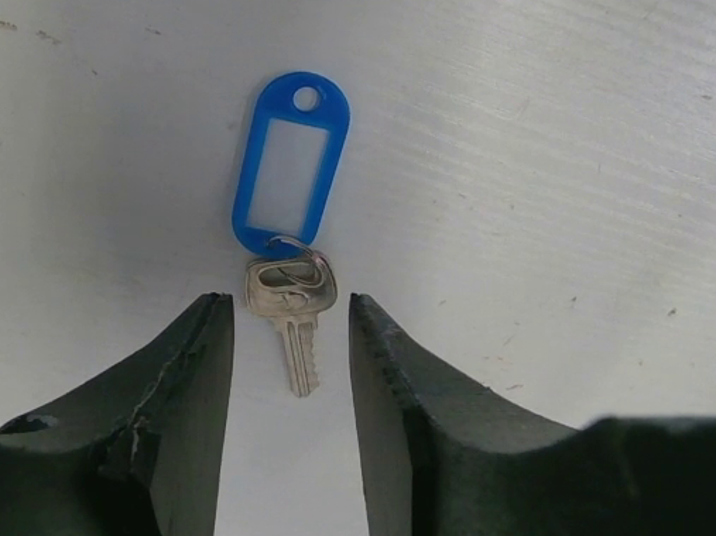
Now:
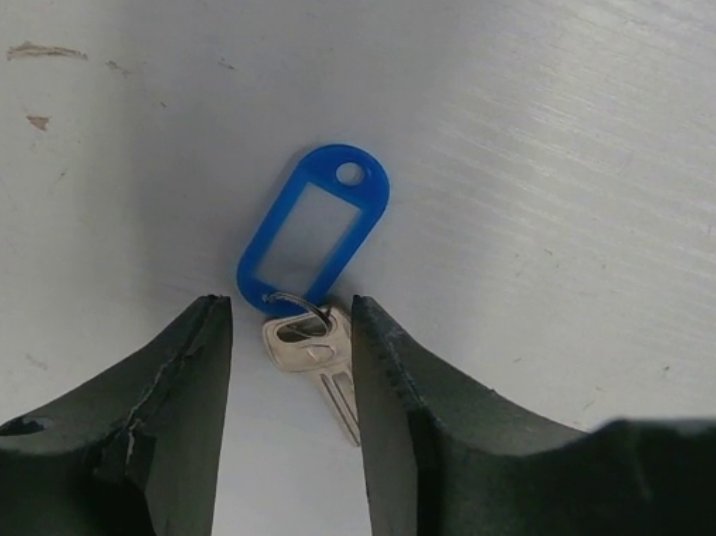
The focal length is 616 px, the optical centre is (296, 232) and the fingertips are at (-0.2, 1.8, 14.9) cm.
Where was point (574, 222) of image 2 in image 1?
[482, 166]
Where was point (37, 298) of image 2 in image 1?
out of view
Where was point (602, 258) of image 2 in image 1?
[509, 199]
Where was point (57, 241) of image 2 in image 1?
out of view
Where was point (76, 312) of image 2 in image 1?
[20, 286]
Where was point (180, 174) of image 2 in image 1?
[118, 138]
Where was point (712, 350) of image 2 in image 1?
[611, 279]
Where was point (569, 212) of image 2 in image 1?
[478, 157]
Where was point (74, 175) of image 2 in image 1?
[10, 147]
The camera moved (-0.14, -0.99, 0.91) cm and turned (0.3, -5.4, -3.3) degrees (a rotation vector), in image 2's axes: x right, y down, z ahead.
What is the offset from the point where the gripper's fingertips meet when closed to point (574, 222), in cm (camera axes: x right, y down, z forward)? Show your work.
Match in image 1: (482, 166)
Lens distortion: small
With the camera's turn undone = (482, 166) rotated by (-0.3, 5.4, 3.3) degrees = (551, 180)
Shift in y = 180 - 222 = -42 px
Pixels from centre = 180 - 232 = -52 px
Depth = (focal length * move down - pixels from centre * move ahead) / shift = (616 * (-0.99) - (-52) * 0.91) / (-42) = (-609.84 - (-47.32)) / (-42) = -562.52 / (-42) = 13.4 cm
Right of the camera = (x - centre x) * depth / focal length = (574 - 296) * 13.4 / 616 = 6.0 cm
Down from the camera = (y - centre y) * depth / focal length = (222 - 232) * 13.4 / 616 = -0.2 cm
Offset = (right, down, depth) - fingertips = (6.0, -0.2, 13.4) - (-0.2, 1.8, 14.9) = (6.2, -2.0, -1.5) cm
Between the fingers? no
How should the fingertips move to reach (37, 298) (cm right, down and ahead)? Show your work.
Match in image 1: out of view, so can't triangulate
Depth by eye: about 16.8 cm
Right of the camera = (x - centre x) * depth / focal length = (37 - 296) * 16.8 / 616 = -7.1 cm
Down from the camera = (y - centre y) * depth / focal length = (298 - 232) * 16.8 / 616 = 1.8 cm
Offset = (right, down, depth) - fingertips = (-7.1, 1.8, 16.8) - (-0.2, 1.8, 14.9) = (-6.9, 0.0, 1.9) cm
Between the fingers? no
